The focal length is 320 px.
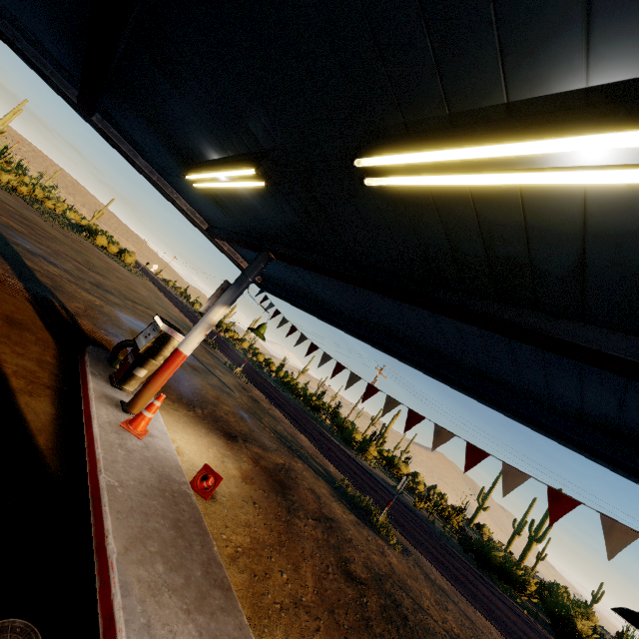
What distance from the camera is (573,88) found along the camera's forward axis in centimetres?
141

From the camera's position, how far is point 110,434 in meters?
4.70

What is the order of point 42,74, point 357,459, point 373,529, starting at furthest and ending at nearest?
point 357,459, point 373,529, point 42,74

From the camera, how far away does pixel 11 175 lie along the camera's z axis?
2867 centimetres

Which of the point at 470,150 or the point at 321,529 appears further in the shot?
the point at 321,529

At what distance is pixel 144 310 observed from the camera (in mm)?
18812

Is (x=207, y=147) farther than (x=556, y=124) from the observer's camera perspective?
Yes

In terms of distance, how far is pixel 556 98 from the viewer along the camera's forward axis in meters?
1.47

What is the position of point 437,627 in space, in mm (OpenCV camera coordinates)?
(2484, 6466, 6707)

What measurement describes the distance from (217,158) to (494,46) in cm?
414

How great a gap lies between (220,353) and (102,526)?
21.8 m

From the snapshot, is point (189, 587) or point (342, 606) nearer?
point (189, 587)

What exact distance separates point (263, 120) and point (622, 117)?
2819mm

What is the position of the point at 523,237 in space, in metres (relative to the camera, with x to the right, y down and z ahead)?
(1.44, -0.58, 2.25)

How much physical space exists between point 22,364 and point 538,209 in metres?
6.99

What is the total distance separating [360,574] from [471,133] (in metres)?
7.94

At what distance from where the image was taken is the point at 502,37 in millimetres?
1422

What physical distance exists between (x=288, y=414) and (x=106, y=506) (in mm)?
16420

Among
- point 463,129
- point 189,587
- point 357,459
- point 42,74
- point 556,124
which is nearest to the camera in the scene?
point 556,124

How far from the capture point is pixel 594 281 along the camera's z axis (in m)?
2.16

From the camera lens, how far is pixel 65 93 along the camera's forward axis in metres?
6.58

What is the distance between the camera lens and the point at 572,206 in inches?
72.4

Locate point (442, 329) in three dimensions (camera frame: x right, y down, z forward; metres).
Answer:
(1.73, 0.15, 4.47)
